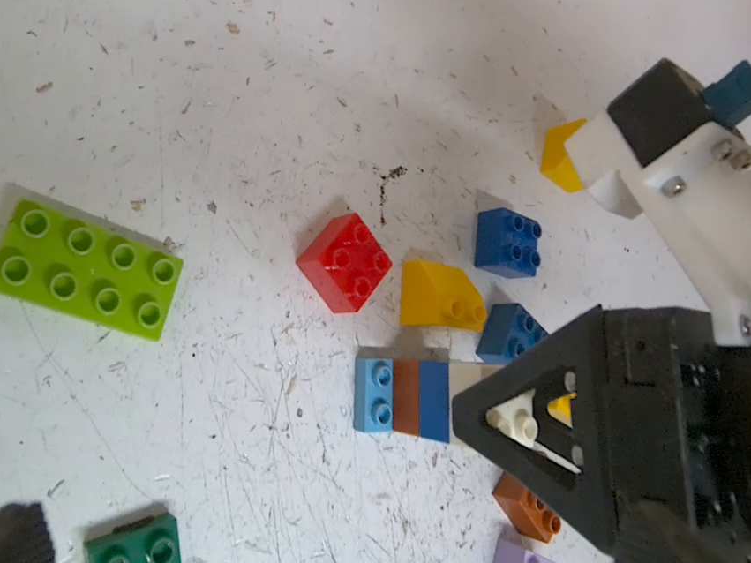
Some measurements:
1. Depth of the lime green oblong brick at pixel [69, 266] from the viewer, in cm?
21.2
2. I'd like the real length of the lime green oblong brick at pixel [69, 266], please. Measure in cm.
6.2
